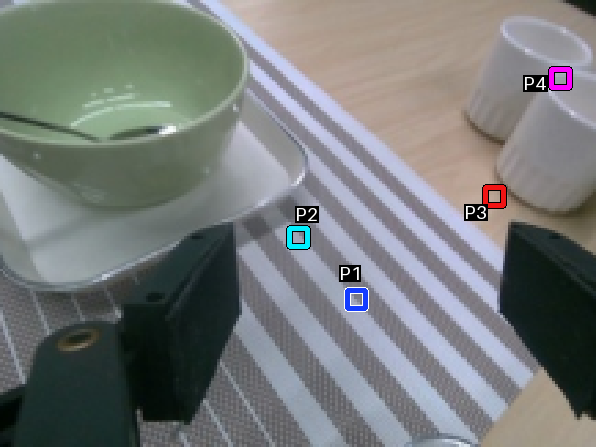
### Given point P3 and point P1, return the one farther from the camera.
point P3

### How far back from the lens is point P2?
around 22.0 centimeters

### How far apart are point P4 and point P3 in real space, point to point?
around 7.9 centimeters

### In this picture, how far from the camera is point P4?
around 22.9 centimeters

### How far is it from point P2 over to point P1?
around 4.6 centimeters

